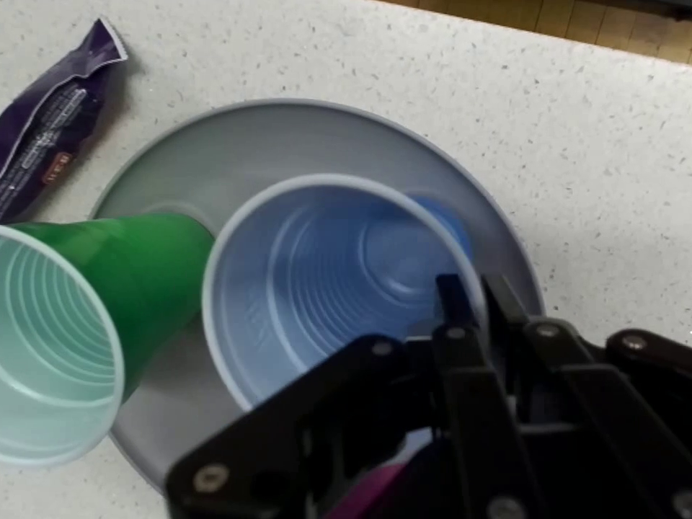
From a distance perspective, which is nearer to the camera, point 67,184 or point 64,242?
point 64,242

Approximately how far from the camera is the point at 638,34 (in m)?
0.966

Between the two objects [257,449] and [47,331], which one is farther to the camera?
[47,331]

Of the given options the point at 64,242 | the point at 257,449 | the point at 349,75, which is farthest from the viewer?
the point at 349,75

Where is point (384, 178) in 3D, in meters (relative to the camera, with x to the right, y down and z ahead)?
(0.020, -0.041, 0.267)

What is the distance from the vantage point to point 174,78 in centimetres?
27.9

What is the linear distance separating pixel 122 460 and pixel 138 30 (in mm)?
263

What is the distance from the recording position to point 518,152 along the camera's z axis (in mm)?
253

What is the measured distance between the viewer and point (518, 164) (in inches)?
10.03

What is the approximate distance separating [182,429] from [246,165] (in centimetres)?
16.9

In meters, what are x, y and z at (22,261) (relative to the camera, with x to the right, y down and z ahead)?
(-0.140, 0.001, 0.237)

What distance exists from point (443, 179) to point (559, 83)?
2.74 inches

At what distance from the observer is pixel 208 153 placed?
279mm

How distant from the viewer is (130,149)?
0.295 meters

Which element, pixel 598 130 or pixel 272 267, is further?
pixel 598 130

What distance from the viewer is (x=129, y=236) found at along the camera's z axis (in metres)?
0.230

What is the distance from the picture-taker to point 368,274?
0.800 ft

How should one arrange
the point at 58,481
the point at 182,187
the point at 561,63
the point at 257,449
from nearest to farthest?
the point at 257,449 < the point at 561,63 < the point at 182,187 < the point at 58,481

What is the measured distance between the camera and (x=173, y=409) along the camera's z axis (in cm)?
32.8

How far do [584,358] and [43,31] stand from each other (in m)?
0.310

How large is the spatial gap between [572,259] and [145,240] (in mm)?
204

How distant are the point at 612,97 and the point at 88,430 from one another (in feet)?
0.862

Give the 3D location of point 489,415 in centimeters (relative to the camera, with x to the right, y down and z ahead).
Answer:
(2.4, 2.6, 8.7)
